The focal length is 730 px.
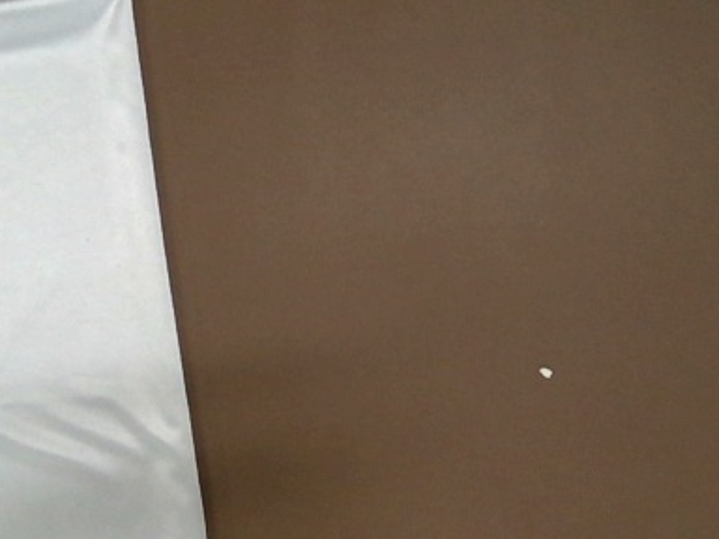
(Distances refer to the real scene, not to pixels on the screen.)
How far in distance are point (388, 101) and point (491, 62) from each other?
88mm

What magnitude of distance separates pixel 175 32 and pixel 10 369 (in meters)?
0.314

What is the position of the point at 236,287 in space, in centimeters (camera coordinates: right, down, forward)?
(-10.3, 1.5, 60.4)

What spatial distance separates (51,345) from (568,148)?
18.13 inches

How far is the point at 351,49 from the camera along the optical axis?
60.2cm

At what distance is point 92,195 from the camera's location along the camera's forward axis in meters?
0.597

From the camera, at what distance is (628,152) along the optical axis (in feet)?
2.005

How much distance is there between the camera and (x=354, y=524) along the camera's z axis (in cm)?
61.3

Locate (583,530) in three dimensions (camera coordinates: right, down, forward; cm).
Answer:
(19.4, 22.6, 61.9)

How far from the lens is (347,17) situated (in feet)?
1.972

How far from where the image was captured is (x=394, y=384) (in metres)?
0.610

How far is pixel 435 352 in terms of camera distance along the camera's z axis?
61.1 centimetres

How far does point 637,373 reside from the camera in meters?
0.616

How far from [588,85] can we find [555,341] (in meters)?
0.210

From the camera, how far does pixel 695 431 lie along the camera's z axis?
0.619 meters

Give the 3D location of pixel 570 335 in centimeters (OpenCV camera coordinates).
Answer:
(17.6, 5.7, 61.4)

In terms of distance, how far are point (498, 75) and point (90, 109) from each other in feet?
1.095

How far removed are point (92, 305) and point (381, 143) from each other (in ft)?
0.905
